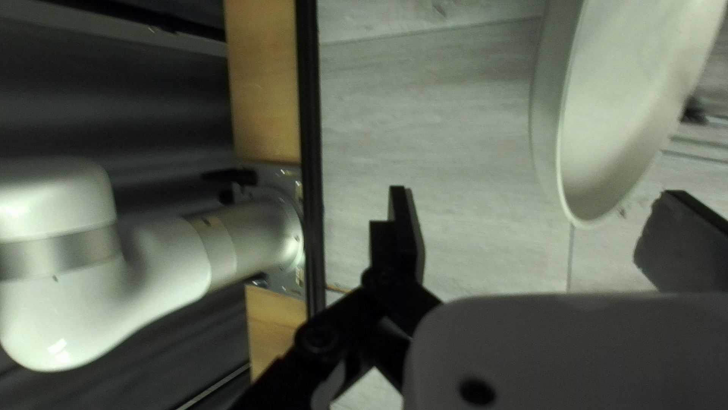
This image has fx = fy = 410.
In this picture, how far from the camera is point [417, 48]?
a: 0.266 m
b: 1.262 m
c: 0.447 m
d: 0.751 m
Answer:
c
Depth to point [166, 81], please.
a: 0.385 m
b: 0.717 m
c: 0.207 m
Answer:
b
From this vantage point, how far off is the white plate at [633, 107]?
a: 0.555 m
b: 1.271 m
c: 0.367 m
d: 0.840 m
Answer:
c
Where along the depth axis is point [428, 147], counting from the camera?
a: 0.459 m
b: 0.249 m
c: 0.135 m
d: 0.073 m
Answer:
a
